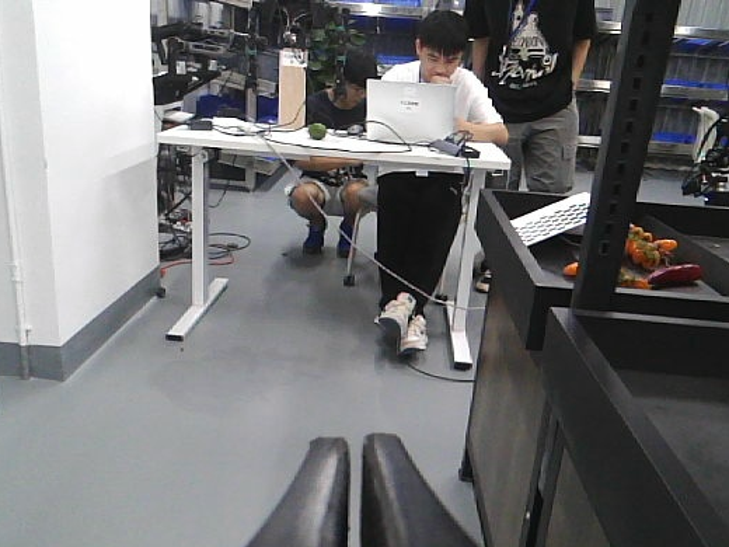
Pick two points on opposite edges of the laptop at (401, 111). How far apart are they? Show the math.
Real span ≈ 30.5 cm
Opposite edges: (368, 110), (453, 113)
Apparent span = sqrt((453 - 368)^2 + (113 - 110)^2) = 85 px
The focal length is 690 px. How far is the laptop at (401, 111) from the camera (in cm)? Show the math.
Depth = focal length * real span / apparent span = 690 * 30.5 / 85 = 247.6 cm
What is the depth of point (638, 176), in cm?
88.3
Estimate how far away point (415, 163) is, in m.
2.402
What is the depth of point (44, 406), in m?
2.139
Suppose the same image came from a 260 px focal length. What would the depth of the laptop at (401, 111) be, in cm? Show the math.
Depth = focal length * real span / apparent span = 260 * 30.5 / 85 = 93.3 cm
